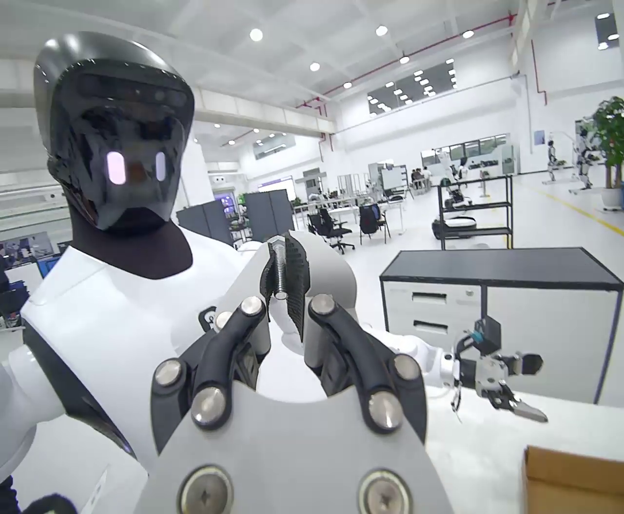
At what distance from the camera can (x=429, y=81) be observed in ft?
18.403

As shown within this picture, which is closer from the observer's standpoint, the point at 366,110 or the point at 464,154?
the point at 464,154

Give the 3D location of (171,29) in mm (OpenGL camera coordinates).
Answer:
(-1835, 3198, -3210)

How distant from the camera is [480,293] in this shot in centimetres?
75.3

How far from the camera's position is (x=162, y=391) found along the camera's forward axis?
0.212 feet

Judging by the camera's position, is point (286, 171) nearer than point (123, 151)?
No

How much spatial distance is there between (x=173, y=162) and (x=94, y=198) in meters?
0.099

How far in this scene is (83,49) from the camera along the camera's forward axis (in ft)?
0.667

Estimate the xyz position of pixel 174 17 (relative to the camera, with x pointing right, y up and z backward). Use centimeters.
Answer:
(-169.7, 321.7, -302.5)

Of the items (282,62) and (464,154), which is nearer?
(282,62)

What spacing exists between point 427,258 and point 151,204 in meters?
1.025

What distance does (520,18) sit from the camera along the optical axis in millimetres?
3647

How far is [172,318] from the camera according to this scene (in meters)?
0.286

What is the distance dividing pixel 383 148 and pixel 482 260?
6.579 m

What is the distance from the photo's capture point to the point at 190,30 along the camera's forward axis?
3305mm

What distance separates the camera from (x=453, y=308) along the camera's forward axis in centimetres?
81.1

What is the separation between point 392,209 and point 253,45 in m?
3.966
